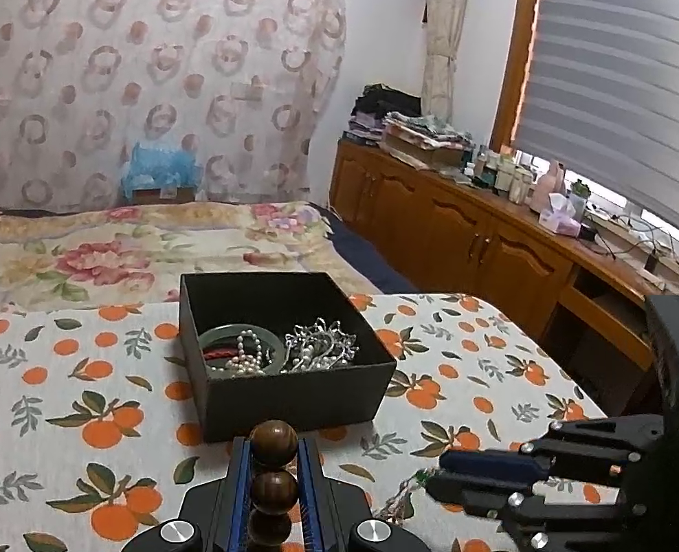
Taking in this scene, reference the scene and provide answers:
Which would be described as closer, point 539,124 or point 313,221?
point 313,221

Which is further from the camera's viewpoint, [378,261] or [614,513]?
[378,261]

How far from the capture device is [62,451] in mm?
202

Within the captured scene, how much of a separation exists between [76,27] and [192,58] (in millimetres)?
596

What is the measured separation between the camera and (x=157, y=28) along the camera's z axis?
162.9 cm

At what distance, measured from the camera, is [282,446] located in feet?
0.359

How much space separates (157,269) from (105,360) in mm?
791

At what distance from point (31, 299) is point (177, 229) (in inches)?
22.54

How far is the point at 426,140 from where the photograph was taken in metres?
1.790

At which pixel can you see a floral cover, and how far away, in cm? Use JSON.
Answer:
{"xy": [111, 247], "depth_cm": 108.1}

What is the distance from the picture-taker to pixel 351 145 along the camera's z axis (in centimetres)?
229.9

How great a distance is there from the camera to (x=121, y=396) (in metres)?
0.258

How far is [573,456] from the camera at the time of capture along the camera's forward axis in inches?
7.22

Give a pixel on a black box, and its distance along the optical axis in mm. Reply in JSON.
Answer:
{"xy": [295, 407], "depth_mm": 258}

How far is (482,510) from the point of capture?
0.558 feet

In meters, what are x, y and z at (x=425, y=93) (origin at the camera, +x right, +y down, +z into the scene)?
(0.490, -1.004, 2.145)

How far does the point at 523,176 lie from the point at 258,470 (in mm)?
1875

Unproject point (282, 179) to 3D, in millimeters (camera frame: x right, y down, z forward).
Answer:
(-295, -523, 2230)

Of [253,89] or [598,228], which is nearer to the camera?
[598,228]
